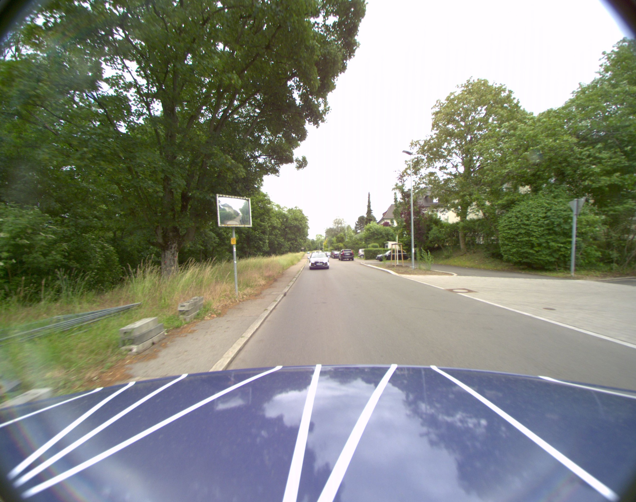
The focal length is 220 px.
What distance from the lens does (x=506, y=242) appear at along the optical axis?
11423 millimetres

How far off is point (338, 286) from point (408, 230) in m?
17.6

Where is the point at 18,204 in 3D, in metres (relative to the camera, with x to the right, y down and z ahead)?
(-13.67, -2.22, 10.16)

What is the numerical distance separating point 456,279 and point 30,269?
17.2 m

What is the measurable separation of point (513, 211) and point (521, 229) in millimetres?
1372

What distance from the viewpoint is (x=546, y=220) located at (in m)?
9.96

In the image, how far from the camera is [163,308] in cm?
578

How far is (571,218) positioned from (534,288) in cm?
421

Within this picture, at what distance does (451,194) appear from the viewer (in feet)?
67.1

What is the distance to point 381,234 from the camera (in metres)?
40.0

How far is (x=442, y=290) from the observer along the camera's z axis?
8612 millimetres

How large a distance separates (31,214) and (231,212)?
1004 centimetres

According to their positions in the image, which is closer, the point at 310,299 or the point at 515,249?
the point at 310,299

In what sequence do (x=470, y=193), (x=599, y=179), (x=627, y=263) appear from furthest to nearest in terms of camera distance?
(x=470, y=193) > (x=627, y=263) > (x=599, y=179)

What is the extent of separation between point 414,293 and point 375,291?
4.80 ft

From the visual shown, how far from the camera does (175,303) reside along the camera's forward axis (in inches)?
209

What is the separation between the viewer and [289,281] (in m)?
12.2

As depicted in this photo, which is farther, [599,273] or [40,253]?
[599,273]

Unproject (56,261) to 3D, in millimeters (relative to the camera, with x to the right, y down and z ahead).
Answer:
(-9616, 308, 8185)

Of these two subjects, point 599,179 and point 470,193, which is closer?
point 599,179

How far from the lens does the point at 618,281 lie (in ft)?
28.0

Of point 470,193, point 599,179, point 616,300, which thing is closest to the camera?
point 616,300

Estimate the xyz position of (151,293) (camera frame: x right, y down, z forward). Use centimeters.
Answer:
(-501, 120, 666)
